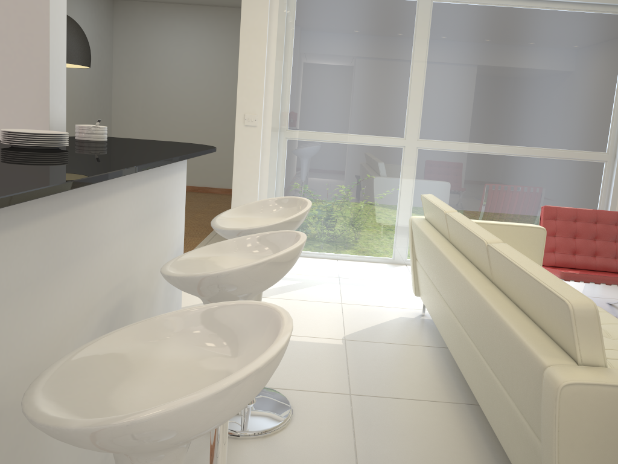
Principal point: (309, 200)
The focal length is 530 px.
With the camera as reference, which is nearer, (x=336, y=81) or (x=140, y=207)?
(x=140, y=207)

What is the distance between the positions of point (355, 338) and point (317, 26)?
307 cm

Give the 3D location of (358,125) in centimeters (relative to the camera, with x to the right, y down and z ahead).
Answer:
(48, -73, 527)

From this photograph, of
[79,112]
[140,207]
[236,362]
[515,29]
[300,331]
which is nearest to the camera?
[236,362]

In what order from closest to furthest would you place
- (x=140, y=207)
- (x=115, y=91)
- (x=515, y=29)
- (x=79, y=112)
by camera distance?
(x=140, y=207) < (x=515, y=29) < (x=79, y=112) < (x=115, y=91)

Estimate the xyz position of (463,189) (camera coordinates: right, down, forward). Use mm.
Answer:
(1543, -110, 5327)

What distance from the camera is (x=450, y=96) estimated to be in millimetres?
5200

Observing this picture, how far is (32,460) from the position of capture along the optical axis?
4.04ft

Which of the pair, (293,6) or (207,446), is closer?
(207,446)

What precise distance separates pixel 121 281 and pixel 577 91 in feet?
16.0

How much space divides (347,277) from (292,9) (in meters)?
2.58

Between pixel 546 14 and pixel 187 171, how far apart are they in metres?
6.35

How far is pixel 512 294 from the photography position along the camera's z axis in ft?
6.66

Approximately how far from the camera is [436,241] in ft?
10.0

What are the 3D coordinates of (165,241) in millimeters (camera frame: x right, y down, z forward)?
(-587, 170, 2186)

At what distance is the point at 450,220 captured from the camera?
2.93 meters

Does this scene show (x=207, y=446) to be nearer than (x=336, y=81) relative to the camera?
Yes

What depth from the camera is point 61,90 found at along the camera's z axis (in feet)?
8.21

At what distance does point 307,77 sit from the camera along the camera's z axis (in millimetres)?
5215

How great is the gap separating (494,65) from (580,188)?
1491 mm

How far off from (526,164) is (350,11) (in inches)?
89.6

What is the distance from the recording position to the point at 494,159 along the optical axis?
5.27 metres

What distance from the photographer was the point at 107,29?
892 cm
